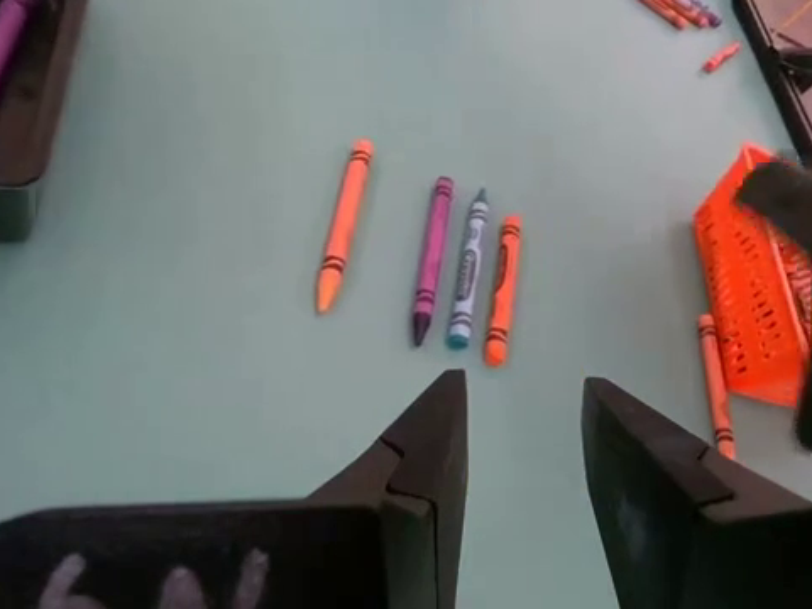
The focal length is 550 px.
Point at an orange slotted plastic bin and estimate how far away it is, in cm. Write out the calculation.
Pixel: (763, 278)
Opposite edges: (737, 160), (789, 406)
Size in pixels = sqrt((789 - 737)^2 + (406 - 160)^2) = 251 px
Physical size: about 14.8 cm
Depth = focal length * physical size / size in pixels = 550 * 14.8 / 251 = 32.4 cm
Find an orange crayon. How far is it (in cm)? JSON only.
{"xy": [496, 349], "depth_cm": 23.8}
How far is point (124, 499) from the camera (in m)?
0.158
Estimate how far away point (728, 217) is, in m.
0.333
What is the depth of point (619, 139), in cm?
36.9
